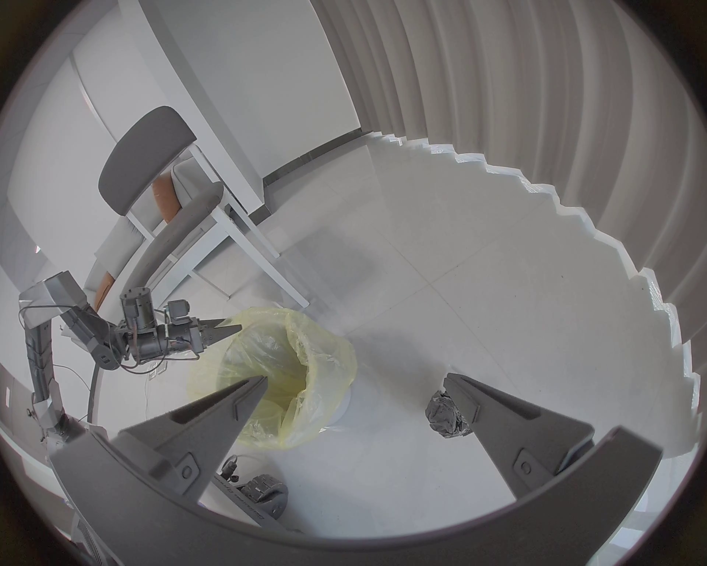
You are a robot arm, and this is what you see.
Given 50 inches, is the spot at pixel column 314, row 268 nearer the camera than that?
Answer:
yes
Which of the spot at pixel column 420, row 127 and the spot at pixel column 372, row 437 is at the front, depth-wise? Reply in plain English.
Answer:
The spot at pixel column 372, row 437 is nearer.
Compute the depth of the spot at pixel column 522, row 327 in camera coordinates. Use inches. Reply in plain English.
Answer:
Roughly 15.1 inches from the viewpoint.
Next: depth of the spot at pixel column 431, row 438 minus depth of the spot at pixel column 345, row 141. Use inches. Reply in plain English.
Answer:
Estimated -52.9 inches.
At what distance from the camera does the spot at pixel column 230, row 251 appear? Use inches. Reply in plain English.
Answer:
Somewhere near 45.4 inches.
